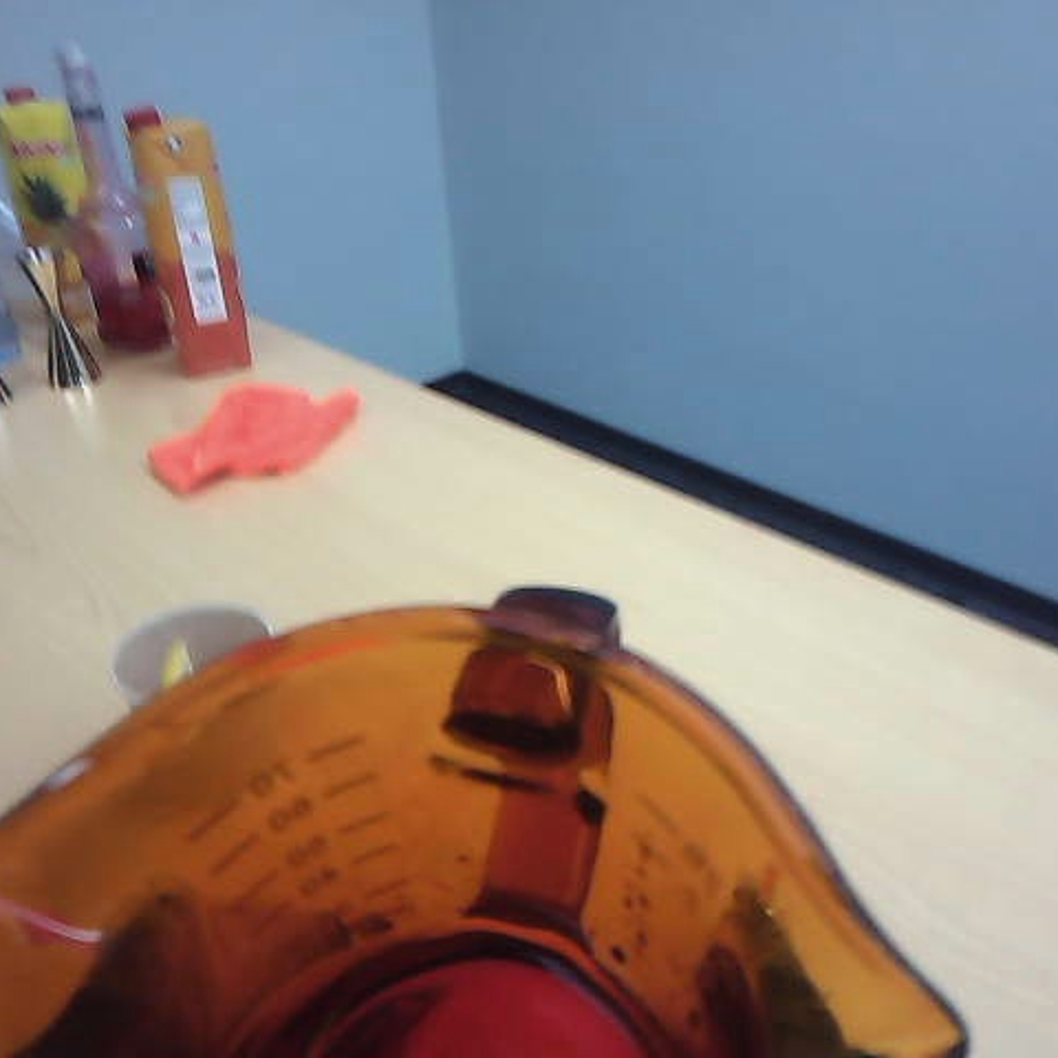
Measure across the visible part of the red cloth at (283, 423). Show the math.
Actual span ≈ 18.1 cm
Edge pixels: (147, 452), (359, 407)
Apparent span = √((359 − 147)² + (452 − 407)²) = 217 px
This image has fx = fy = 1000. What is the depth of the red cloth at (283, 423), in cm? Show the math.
Depth = focal length × actual span ÷ apparent span = 1000 × 18.1 ÷ 217 = 83.4 cm
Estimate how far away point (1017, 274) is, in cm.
154.8
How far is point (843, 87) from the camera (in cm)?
163.1
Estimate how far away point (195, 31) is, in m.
2.050
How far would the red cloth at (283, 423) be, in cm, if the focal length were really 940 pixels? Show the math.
Depth = focal length × actual span ÷ apparent span = 940 × 18.1 ÷ 217 = 78.4 cm
